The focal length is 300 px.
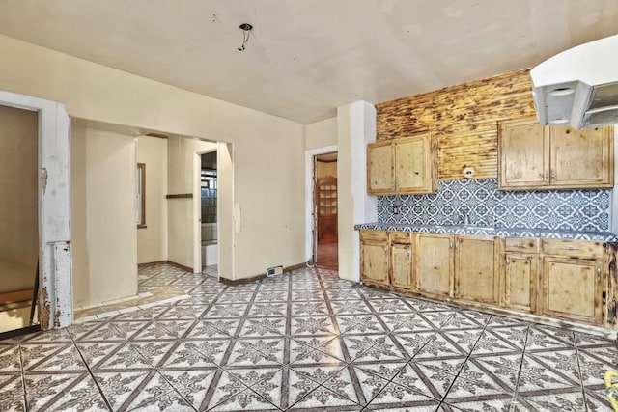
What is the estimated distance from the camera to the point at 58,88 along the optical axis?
9.59 ft

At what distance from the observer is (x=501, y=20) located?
2453 mm

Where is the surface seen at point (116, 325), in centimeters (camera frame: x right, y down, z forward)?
(-193, 120, 301)

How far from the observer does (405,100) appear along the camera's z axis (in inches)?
173

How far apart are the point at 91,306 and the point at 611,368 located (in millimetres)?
5007

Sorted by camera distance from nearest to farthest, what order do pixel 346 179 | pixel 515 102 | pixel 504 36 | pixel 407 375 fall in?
pixel 407 375 < pixel 504 36 < pixel 515 102 < pixel 346 179

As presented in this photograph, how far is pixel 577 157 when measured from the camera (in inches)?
117

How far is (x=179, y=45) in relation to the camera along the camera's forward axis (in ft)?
9.27

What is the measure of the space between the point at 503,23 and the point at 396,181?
2130 mm

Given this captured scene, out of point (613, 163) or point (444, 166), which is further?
point (444, 166)

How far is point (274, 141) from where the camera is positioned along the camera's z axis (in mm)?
5180

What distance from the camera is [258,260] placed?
4.89 metres

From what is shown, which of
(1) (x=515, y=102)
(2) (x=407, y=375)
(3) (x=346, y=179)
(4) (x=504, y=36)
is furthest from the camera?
(3) (x=346, y=179)

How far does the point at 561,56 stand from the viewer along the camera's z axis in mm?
872

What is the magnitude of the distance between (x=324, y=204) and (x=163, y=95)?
6585 millimetres

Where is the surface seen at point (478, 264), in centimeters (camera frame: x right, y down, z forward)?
(189, 66, 335)

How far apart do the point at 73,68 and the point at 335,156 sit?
21.6 ft

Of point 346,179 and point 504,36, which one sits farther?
point 346,179

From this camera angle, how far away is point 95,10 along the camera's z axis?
229 centimetres

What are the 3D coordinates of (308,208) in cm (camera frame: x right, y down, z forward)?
(-1, 6, 577)

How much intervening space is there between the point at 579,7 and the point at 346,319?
10.7 ft

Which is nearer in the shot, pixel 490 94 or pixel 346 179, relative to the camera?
pixel 490 94

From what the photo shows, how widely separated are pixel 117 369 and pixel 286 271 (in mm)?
3300
